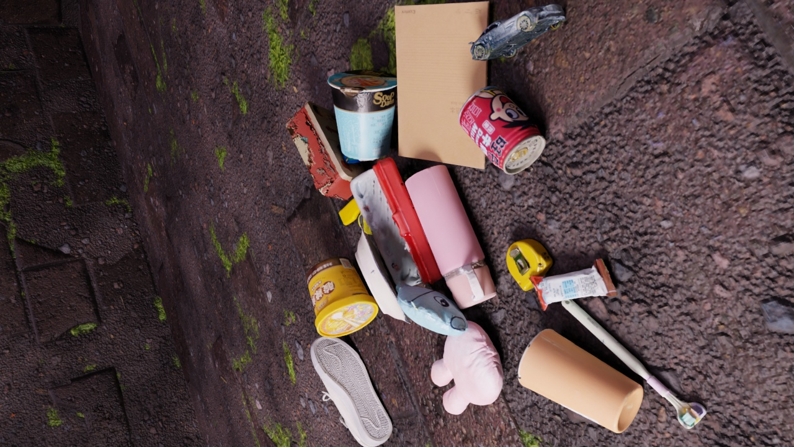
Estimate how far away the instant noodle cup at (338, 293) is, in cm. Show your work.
Edges: (320, 262), (354, 332)
Actual size across the view: about 14.6 cm
Size in pixels = sqrt((354 - 320)^2 + (332 - 262)^2) = 78 px
Focal length: about 570 px
Depth = focal length * actual size / size in pixels = 570 * 14.6 / 78 = 106.7 cm
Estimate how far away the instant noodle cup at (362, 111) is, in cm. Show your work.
Edges: (362, 70), (362, 161)
Actual size across the view: about 14.3 cm
Size in pixels = 161 - 70 = 91 px
Depth = focal length * actual size / size in pixels = 570 * 14.3 / 91 = 89.6 cm
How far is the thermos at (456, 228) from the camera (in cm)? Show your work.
Edges: (424, 169), (478, 303)
Actual size across the view: about 20.1 cm
Size in pixels = sqrt((478 - 424)^2 + (303 - 169)^2) = 144 px
Depth = focal length * actual size / size in pixels = 570 * 20.1 / 144 = 79.6 cm
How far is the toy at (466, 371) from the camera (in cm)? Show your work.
Edges: (451, 336), (482, 405)
Actual size across the view: about 11.3 cm
Size in pixels = sqrt((482 - 451)^2 + (405 - 336)^2) = 76 px
Depth = focal length * actual size / size in pixels = 570 * 11.3 / 76 = 84.8 cm
